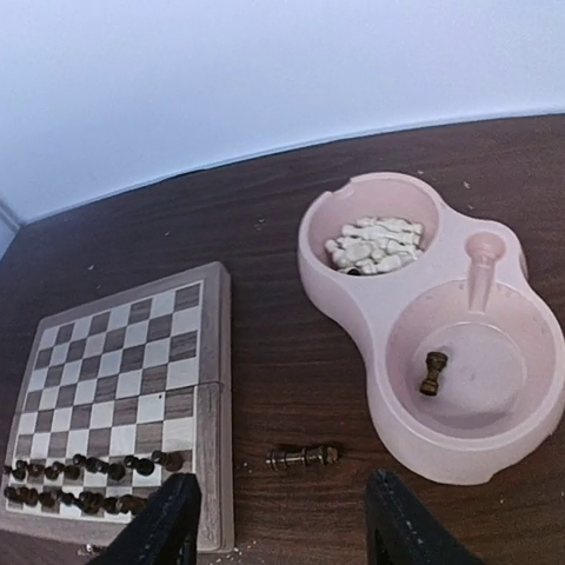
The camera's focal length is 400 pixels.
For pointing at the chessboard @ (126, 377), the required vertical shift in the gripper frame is down.
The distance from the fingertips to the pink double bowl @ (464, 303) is 9.8 in.
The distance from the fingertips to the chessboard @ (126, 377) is 12.6 in.
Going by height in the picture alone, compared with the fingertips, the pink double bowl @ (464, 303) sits higher.
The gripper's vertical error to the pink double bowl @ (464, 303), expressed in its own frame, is 1.8 in down.
